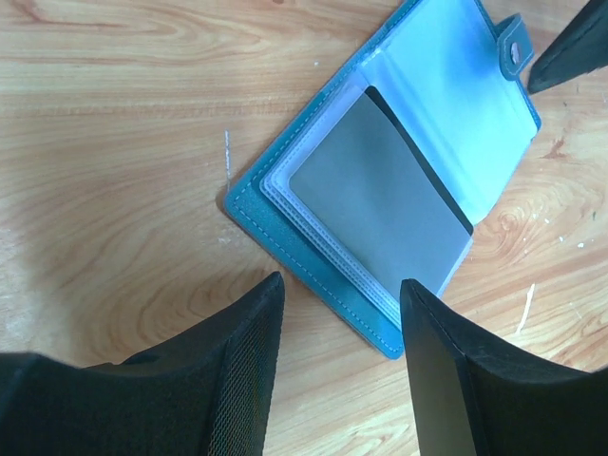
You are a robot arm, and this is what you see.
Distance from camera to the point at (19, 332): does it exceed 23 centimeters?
no
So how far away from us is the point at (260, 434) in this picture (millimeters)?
~111 millimeters
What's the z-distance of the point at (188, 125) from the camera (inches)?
~5.4 inches
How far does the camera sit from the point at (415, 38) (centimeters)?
~16.6 centimeters
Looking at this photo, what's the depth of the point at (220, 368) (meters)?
~0.076 meters
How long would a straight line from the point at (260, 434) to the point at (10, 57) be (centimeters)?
~12.0 centimeters
